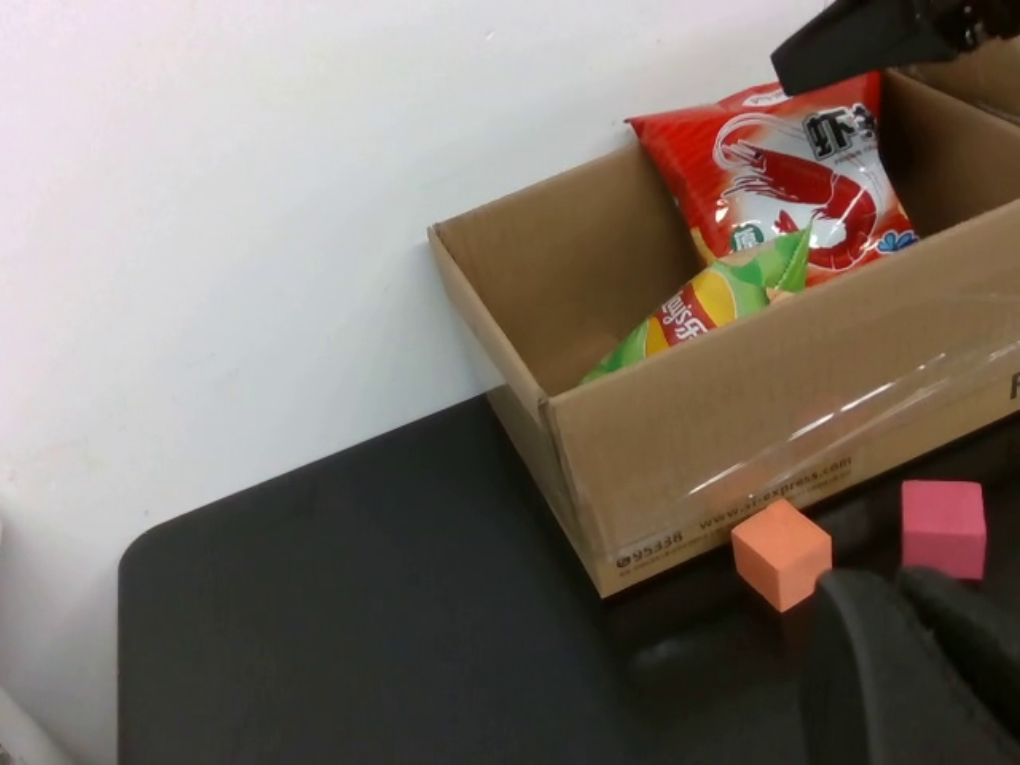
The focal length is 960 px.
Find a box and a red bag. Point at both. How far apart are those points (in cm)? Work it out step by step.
Box: at (764, 431), depth ≈ 50.2 cm
Red bag: at (797, 176), depth ≈ 59.6 cm
Offset across the image ≈ 16.0 cm
Depth offset = 59.6 - 50.2 = 9.4 cm
Total distance = sqrt(offset across the image^2 + depth offset^2) = sqrt(16.0^2 + 9.4^2) = 18.6 cm
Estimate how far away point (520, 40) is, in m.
0.59
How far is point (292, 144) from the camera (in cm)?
58.2
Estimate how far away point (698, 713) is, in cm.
47.6
